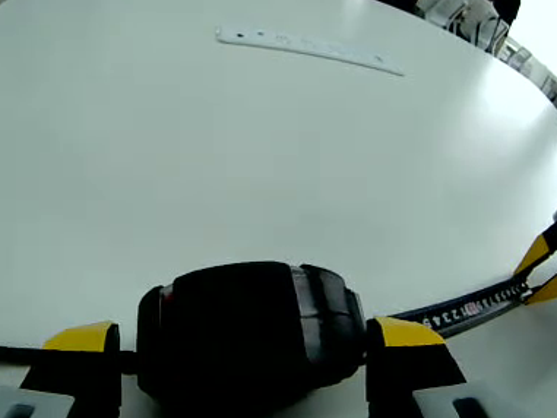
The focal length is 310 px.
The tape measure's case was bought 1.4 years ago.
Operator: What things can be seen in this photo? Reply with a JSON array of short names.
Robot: ["black tape measure", "white strip", "white tabletop", "black and yellow gripper fingers"]
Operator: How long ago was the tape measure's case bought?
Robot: It was bought 1.4 years ago.
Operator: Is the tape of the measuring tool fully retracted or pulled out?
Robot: Partly pulled out
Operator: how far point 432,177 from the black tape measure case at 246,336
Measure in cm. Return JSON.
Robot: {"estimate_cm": 27.4}
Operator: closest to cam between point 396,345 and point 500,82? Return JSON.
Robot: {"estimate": "point 396,345"}
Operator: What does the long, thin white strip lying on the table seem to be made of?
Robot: It seems to be made of plastic.
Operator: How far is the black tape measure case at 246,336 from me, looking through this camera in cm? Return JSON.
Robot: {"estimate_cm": 7.4}
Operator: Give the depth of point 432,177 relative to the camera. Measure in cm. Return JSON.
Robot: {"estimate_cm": 28.6}
